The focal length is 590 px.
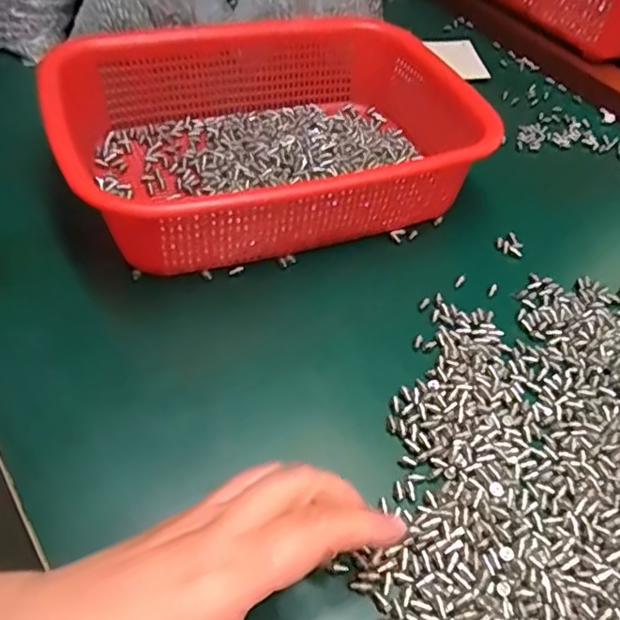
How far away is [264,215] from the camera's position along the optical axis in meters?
0.358

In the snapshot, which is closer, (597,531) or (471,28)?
(597,531)

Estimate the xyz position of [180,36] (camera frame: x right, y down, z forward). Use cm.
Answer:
(-9.8, -20.8, 46.0)

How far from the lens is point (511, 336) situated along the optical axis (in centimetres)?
37.1

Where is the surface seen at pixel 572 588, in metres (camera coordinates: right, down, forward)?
(0.121, 0.128, 0.265)

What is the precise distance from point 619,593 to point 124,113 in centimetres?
45.3

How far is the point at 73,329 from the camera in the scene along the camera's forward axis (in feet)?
1.242

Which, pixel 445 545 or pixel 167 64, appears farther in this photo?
pixel 167 64

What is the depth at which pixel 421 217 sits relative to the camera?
1.419 ft

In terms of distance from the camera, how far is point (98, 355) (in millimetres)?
398

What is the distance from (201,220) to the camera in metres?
0.341

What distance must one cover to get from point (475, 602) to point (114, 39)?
0.434 meters

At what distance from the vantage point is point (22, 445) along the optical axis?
40.6 cm

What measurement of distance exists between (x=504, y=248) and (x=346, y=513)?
26.4 centimetres

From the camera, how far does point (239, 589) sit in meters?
0.206

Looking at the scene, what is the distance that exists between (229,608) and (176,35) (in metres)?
0.408

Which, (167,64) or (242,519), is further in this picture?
(167,64)

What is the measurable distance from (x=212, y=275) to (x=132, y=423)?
131mm

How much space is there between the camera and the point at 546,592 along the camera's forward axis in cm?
26.1

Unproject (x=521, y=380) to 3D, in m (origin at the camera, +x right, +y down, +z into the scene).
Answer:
(0.126, 0.042, 0.346)

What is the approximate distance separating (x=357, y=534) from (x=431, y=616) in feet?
0.224

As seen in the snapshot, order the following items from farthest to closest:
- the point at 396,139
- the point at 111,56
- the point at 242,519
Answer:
the point at 396,139
the point at 111,56
the point at 242,519

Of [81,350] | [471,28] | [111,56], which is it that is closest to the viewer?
[81,350]
